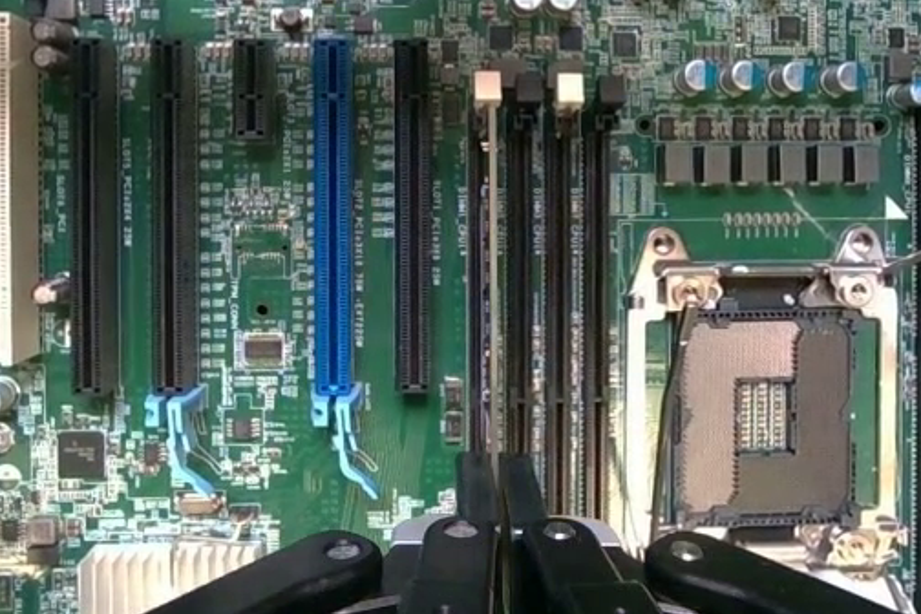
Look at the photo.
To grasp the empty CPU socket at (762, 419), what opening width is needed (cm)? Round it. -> 5 cm
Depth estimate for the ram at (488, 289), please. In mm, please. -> 190 mm
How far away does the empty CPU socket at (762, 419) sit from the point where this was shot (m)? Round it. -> 0.19 m
